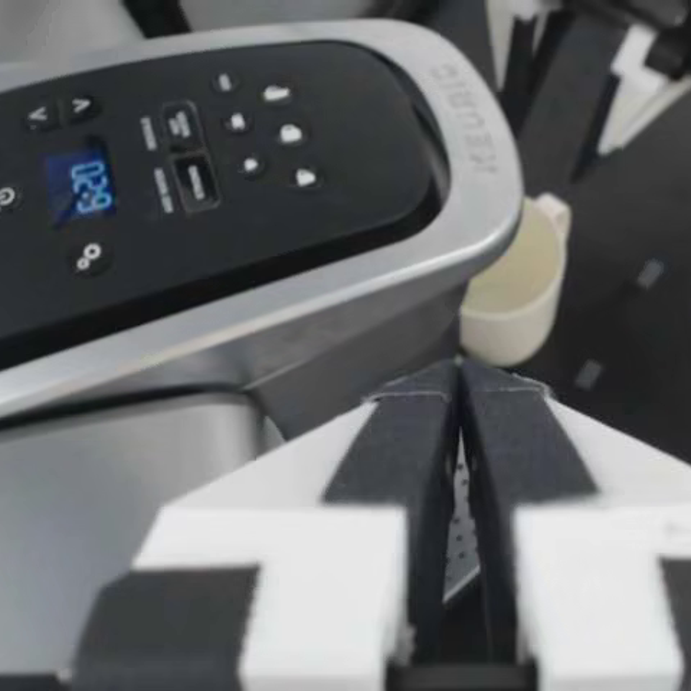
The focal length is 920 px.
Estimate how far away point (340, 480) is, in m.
0.076
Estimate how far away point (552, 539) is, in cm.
6.4
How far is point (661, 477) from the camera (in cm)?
7.7
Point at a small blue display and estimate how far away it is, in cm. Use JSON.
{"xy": [81, 186], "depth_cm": 25.2}
